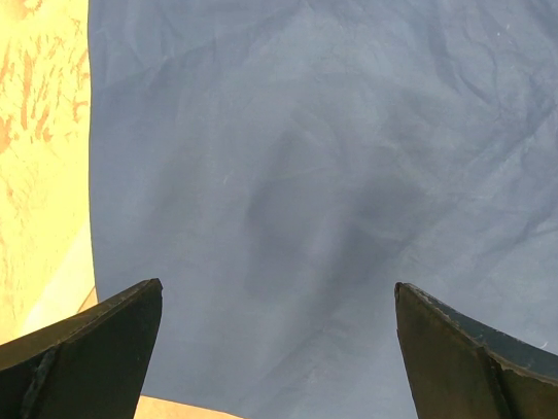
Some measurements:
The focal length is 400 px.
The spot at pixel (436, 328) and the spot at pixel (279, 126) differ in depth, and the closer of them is the spot at pixel (436, 328).
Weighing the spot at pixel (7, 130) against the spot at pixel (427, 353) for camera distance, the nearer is the spot at pixel (427, 353).
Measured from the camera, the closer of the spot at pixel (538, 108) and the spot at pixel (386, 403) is the spot at pixel (538, 108).
